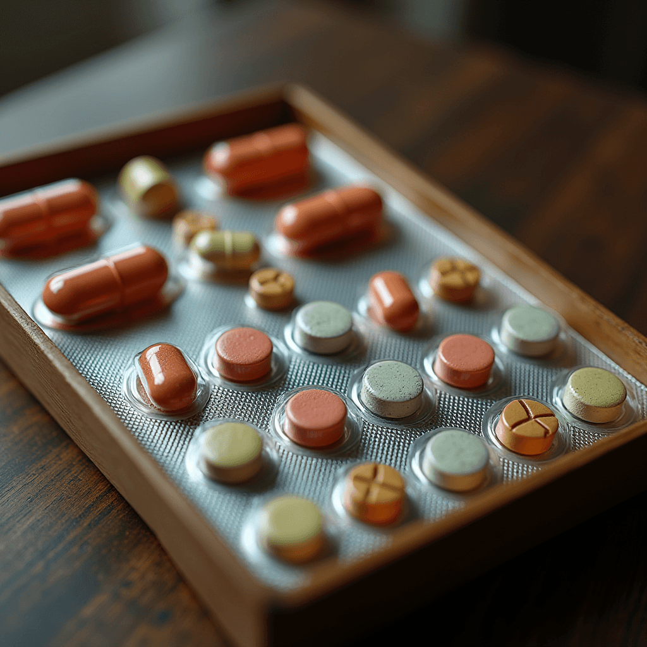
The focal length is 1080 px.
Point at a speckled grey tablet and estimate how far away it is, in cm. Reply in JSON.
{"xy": [392, 388], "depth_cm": 15.8}
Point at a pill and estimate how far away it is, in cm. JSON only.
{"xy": [106, 284], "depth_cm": 16.9}
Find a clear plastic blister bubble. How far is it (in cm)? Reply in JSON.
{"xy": [325, 451], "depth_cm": 15.2}
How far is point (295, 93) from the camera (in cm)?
21.7
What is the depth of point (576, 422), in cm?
15.8
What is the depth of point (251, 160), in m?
0.201
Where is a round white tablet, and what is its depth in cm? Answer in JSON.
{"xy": [455, 460], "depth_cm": 14.7}
